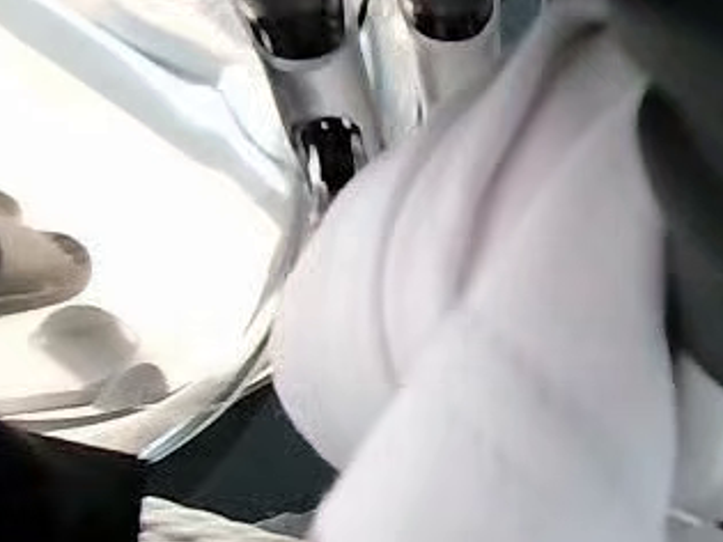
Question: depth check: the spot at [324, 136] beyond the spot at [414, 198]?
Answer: yep

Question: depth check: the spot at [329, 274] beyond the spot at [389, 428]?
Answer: yep

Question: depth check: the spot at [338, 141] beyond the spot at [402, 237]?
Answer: yep

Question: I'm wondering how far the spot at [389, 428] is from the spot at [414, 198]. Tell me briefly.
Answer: Close to 3.0 cm.

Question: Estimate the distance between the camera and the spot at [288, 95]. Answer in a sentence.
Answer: I'd estimate 14.1 cm.

